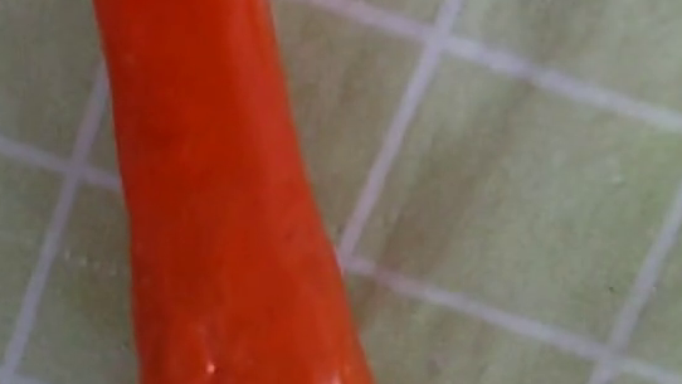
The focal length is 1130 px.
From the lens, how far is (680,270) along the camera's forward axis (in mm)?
195

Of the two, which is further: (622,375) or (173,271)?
(622,375)

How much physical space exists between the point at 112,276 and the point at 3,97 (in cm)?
3.5

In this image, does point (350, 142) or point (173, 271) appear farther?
point (350, 142)

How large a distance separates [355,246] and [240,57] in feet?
0.152

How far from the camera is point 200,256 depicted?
15.8cm

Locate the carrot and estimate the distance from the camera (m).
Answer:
(222, 218), 0.158 m

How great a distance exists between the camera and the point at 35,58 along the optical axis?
181 mm

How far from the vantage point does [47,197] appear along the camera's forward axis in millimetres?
186

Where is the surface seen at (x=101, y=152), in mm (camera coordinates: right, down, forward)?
(-39, -7, 185)

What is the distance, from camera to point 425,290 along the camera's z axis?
0.193m

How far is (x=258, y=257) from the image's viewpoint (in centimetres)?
15.8

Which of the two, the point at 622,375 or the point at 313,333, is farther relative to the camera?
the point at 622,375

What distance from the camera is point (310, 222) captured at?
163 mm

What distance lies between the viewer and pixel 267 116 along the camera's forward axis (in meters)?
0.160

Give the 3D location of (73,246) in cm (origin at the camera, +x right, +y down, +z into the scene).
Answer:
(-4.5, 0.9, 18.8)

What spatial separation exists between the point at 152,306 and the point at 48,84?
1.75 inches

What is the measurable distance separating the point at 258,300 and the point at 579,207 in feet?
0.200
